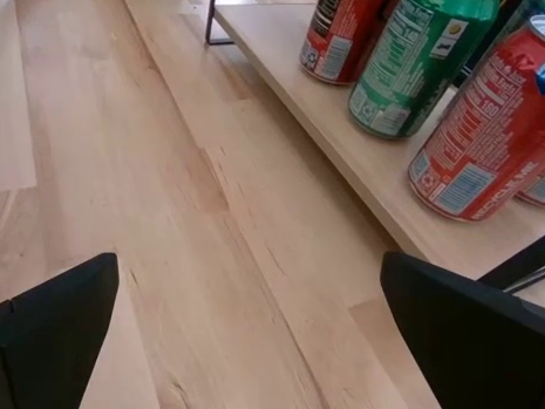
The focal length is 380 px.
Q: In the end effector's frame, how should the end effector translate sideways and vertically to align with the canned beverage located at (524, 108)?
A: 153 millimetres right, 31 millimetres up
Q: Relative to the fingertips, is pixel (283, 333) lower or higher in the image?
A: lower
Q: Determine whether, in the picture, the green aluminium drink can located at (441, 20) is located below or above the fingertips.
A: above
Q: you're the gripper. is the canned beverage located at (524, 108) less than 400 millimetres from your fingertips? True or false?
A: true
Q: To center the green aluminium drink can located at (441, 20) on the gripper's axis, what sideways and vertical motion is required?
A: 133 millimetres right, 80 millimetres up
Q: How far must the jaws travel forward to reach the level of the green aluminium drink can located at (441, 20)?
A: 174 millimetres
